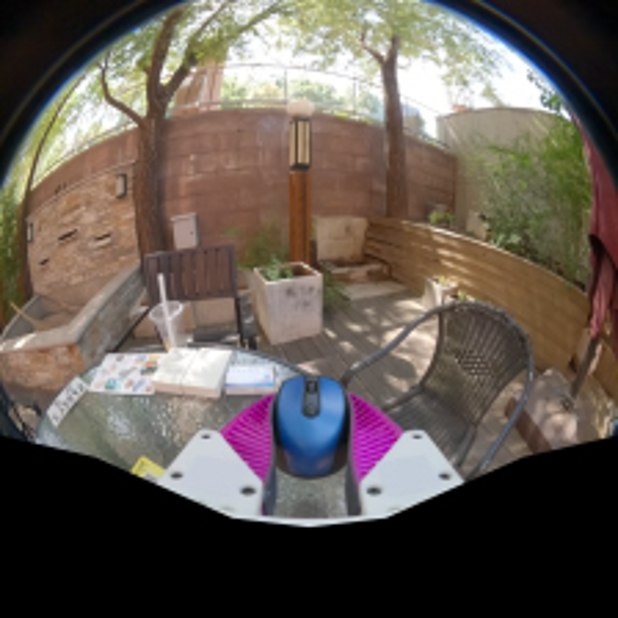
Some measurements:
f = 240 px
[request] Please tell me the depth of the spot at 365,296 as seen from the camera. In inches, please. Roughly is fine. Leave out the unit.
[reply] 107
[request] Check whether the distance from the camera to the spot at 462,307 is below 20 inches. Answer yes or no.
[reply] No.
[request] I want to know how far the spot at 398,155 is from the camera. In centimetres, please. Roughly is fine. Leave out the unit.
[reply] 271
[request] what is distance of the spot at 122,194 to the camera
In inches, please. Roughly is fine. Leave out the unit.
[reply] 78
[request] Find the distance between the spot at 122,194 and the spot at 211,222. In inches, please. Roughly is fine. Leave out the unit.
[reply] 53
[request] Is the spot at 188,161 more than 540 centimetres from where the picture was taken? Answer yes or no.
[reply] No.
